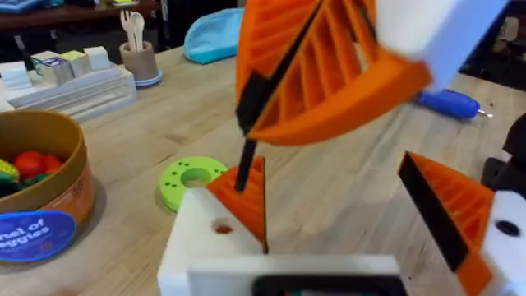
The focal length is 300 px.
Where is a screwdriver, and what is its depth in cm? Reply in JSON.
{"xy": [454, 104], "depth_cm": 57.1}
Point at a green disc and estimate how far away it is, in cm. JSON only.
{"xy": [198, 168], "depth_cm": 38.8}
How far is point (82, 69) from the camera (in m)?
0.48
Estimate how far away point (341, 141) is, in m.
0.50
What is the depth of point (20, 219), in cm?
24.2
